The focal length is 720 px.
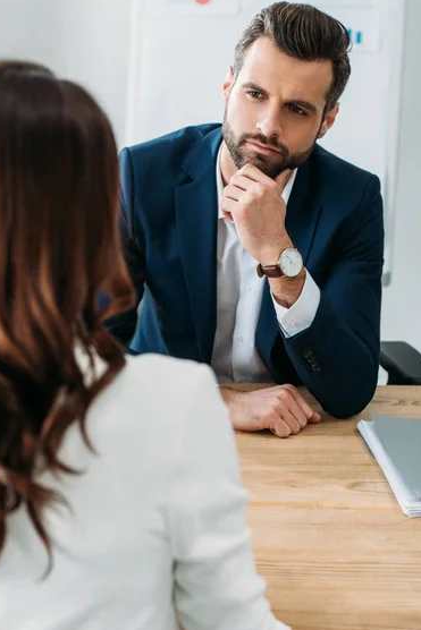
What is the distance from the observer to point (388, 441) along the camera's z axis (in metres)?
1.20

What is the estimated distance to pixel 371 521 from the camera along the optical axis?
1.02 meters

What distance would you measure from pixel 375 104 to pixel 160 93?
2.16 ft

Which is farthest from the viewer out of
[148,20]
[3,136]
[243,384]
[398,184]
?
[398,184]

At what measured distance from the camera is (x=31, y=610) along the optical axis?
2.05 feet

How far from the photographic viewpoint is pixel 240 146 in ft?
5.01

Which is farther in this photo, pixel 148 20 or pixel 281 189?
pixel 148 20

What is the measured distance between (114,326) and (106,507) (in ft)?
3.27

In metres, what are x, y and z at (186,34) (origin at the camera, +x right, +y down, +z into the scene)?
(-0.07, -0.83, 2.13)

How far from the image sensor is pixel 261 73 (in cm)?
147

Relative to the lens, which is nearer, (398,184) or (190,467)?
(190,467)

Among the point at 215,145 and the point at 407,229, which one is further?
the point at 407,229

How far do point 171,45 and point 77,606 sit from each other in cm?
184

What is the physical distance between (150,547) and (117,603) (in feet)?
0.19

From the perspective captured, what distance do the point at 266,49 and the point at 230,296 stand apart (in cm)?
53

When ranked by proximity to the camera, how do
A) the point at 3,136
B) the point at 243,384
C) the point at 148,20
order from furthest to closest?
1. the point at 148,20
2. the point at 243,384
3. the point at 3,136

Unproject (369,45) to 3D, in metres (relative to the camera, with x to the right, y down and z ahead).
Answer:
(0.48, -0.82, 2.18)

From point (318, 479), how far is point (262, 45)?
89 centimetres

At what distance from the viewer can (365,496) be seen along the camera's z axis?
108 cm

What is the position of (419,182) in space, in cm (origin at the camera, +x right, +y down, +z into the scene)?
(76, -48, 261)

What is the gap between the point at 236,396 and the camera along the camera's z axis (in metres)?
1.34

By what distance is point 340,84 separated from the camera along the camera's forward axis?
5.17 feet

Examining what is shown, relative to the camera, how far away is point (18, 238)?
1.89ft
